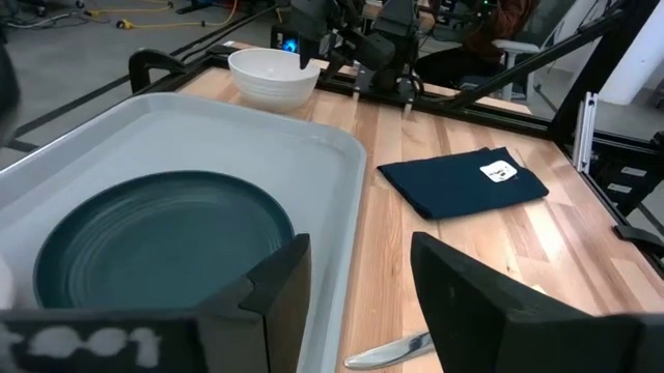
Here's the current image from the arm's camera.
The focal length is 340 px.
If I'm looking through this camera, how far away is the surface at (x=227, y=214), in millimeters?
344 millimeters.

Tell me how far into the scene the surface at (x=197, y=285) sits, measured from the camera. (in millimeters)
285 millimeters.

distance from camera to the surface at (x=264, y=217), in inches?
13.4 inches.

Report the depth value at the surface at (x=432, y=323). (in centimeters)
9.0 centimeters.

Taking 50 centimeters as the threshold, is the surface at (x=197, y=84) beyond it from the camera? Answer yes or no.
Yes.

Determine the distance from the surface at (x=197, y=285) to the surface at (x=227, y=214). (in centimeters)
8.1 centimeters.

